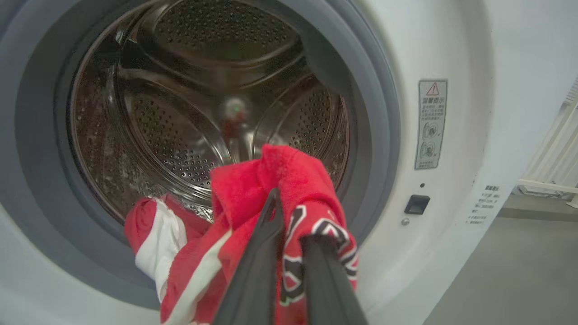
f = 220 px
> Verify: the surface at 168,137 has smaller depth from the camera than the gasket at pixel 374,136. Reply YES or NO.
NO.
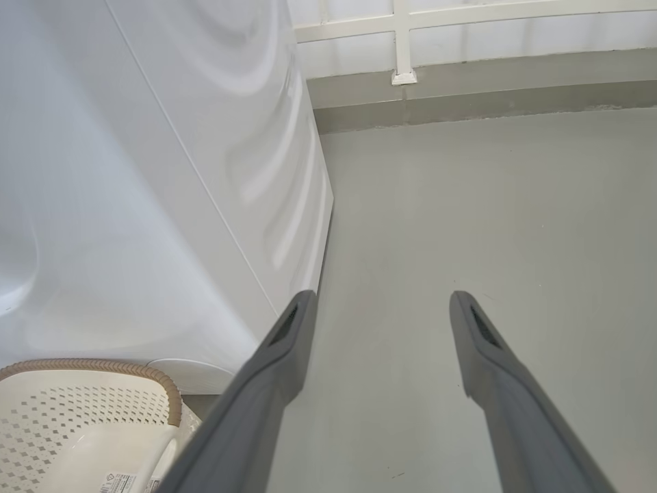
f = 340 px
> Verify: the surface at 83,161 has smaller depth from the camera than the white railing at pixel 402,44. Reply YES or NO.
YES.
